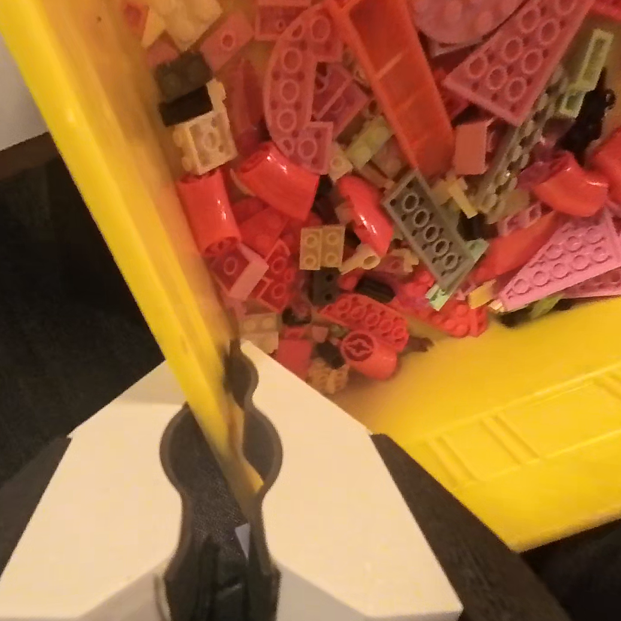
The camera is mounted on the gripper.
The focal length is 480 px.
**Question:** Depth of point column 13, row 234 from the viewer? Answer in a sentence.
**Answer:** Seen from the camera, point column 13, row 234 lies at a depth of 75.2 cm.

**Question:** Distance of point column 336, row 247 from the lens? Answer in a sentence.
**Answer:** The range from the camera to point column 336, row 247 is 19.6 cm.

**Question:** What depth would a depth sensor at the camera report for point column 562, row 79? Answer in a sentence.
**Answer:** The camera is separated from point column 562, row 79 by 19.6 cm.

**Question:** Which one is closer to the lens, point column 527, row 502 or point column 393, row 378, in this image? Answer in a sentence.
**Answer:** Between point column 527, row 502 and point column 393, row 378, the one more in the foreground is point column 527, row 502.

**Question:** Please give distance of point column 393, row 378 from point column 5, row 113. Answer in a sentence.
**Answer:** Going straight from point column 393, row 378 to point column 5, row 113 covers 18.4 cm.

